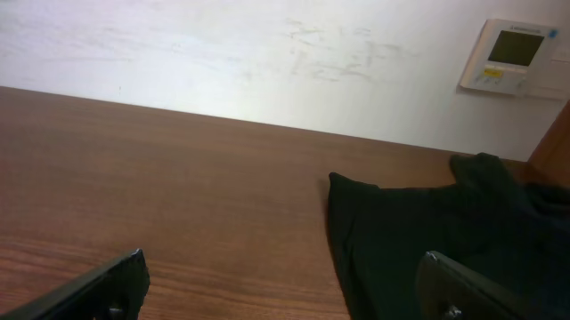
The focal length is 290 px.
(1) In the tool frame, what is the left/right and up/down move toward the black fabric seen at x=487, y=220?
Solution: 29.9 cm right / 18.6 cm down.
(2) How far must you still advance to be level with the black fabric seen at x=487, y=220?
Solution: 27.5 cm.
